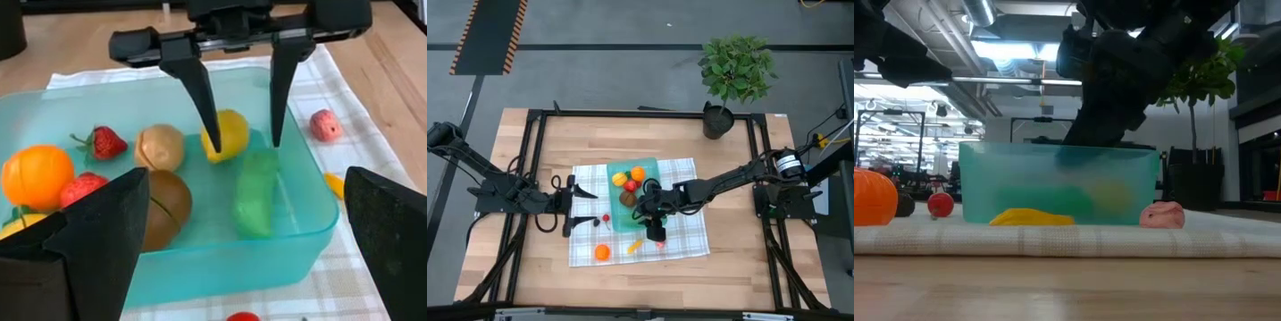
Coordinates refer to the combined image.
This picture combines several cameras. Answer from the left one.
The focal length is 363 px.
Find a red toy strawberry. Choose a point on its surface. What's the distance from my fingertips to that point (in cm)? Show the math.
Where the fingertips would meet: at (244, 186), depth ~ 11.0 cm
Red toy strawberry: at (106, 143), depth ~ 33.4 cm
Ahead = object depth - fingertip depth = 33.4 - 11.0 = 22.4 cm
Right of the fingertips ~ -10.7 cm
Down from the fingertips ~ 0.0 cm
Straight-line distance = sqrt(ahead**2 + right**2 + down**2) = sqrt(22.4**2 + (-10.7)**2 + 0.0**2) = 24.8 cm
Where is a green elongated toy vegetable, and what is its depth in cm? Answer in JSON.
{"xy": [255, 190], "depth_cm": 28.0}
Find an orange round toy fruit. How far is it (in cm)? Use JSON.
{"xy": [36, 175], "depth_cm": 27.9}
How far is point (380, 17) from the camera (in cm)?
59.9
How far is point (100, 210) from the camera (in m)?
0.077
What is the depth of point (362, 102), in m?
0.411
